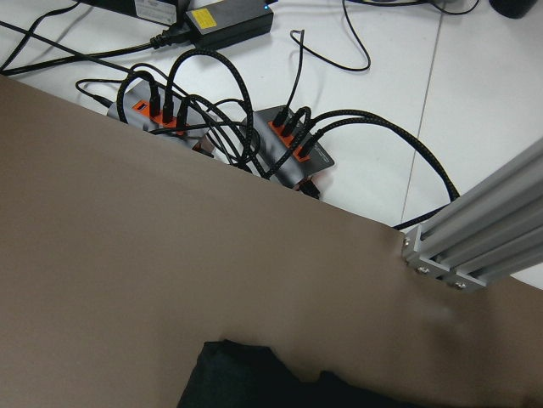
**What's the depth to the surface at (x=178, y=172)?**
33.3 centimetres.

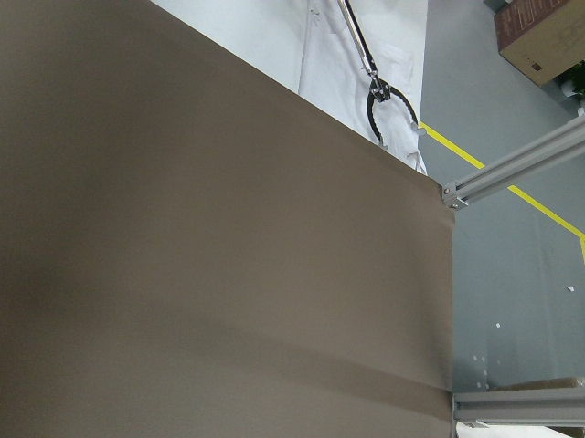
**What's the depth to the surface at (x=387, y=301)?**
53.1 centimetres.

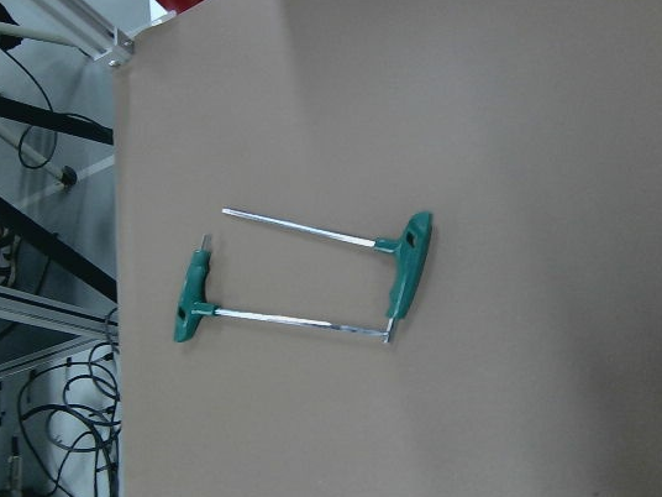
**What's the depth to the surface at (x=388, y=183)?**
46.7 centimetres.

